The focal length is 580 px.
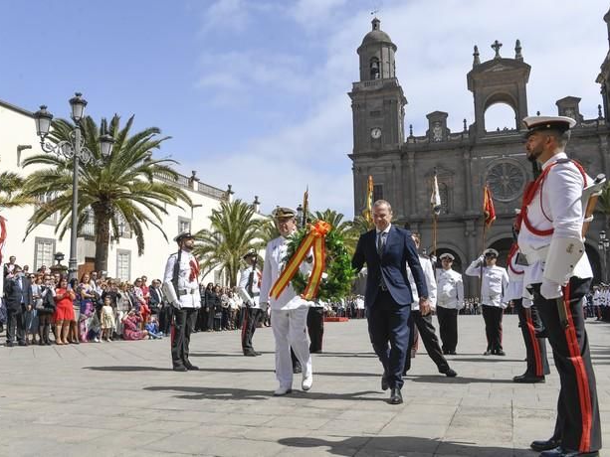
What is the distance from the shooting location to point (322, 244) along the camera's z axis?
685 centimetres

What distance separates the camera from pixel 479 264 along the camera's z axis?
36.8 ft

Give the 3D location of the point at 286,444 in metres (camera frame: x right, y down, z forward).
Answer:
(-0.13, 1.50, 4.04)

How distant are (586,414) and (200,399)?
12.4 feet

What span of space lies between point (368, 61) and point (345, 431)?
58518 mm

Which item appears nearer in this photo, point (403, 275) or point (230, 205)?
point (403, 275)

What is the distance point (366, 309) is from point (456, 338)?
18.7 feet

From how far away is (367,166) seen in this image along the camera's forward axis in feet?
189

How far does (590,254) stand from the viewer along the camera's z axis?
5011 cm

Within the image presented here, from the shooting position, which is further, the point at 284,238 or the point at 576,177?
the point at 284,238

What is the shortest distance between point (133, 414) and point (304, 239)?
2716mm

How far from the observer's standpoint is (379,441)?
4.13m

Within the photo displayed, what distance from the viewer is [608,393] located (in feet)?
20.5

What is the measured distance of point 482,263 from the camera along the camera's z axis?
1128cm

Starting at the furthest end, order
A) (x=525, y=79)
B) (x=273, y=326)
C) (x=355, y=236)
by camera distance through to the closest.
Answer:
(x=525, y=79) > (x=355, y=236) > (x=273, y=326)

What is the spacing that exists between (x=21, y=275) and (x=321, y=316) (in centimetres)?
805

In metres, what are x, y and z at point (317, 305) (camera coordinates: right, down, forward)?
(0.26, 1.53, 11.49)

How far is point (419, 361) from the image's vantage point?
10150mm

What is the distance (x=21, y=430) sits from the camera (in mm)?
4572

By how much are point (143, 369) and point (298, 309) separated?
365 cm

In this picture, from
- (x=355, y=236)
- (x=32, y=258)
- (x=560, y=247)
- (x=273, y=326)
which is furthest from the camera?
(x=355, y=236)

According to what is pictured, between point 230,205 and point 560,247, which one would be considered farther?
point 230,205

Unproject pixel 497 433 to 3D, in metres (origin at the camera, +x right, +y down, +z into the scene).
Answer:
(1.44, 1.54, 4.36)
